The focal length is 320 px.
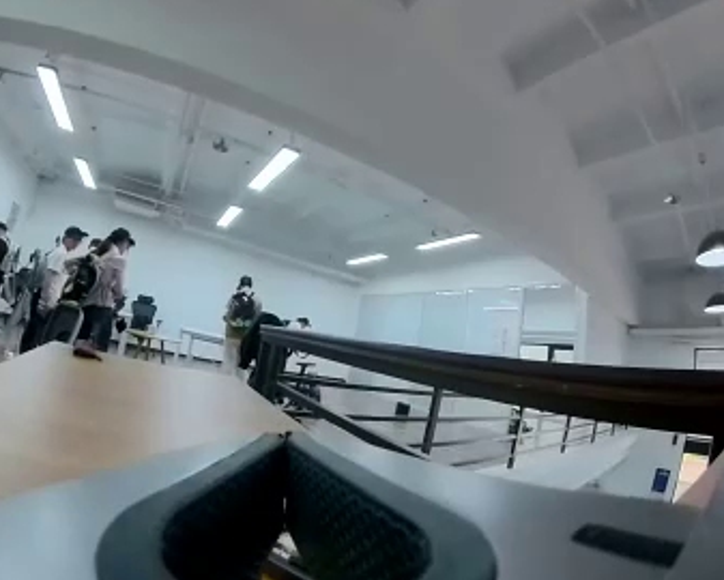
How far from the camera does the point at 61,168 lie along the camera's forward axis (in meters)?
3.901

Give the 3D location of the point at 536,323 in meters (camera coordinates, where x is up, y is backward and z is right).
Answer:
(-0.562, -5.395, 2.939)

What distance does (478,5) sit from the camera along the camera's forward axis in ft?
7.205

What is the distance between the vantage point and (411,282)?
6304mm

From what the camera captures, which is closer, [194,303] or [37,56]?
[37,56]

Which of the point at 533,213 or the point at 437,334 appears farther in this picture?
the point at 437,334

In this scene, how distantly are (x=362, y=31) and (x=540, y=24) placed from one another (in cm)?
176.5

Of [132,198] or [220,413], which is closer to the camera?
[220,413]

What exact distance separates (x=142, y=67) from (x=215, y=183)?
413.2 cm

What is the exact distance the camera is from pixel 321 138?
6.029ft

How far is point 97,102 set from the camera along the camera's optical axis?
9.209 feet

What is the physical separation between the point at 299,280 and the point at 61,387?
5402mm

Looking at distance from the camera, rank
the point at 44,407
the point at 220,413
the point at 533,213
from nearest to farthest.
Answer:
1. the point at 44,407
2. the point at 220,413
3. the point at 533,213

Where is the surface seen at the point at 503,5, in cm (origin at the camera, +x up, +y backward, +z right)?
(231.8, -217.4, 131.5)

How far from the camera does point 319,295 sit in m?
5.992

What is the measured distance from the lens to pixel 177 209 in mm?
4993

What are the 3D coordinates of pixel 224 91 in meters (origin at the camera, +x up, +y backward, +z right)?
(1.061, -1.433, -0.682)

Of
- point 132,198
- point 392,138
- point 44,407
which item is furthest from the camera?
point 132,198

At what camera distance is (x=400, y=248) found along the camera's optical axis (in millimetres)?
6400

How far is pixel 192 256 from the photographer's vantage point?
5269 mm

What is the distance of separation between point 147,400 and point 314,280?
209.90 inches

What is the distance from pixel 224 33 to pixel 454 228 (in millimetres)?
5052

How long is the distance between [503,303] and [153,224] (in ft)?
20.425
